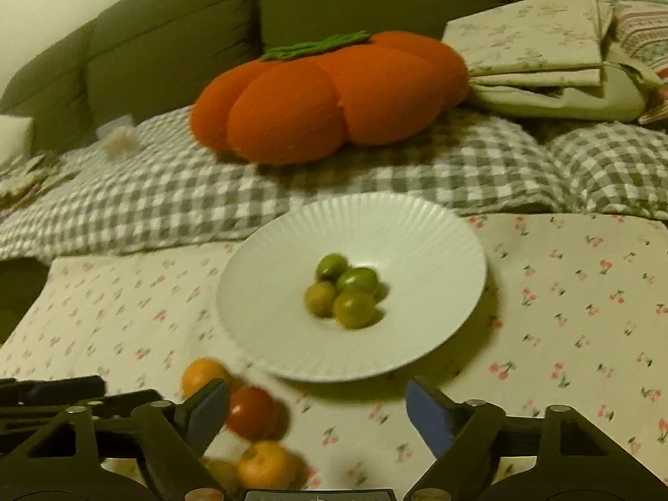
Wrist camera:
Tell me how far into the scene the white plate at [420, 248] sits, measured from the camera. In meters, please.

0.320 meters

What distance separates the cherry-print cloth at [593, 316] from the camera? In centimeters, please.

24.6 centimeters

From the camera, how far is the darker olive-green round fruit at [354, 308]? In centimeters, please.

28.2 centimeters

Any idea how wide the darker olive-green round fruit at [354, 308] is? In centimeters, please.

3.2 centimeters

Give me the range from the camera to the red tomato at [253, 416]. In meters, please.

0.233 meters

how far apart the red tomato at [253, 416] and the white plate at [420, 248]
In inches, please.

7.6 inches

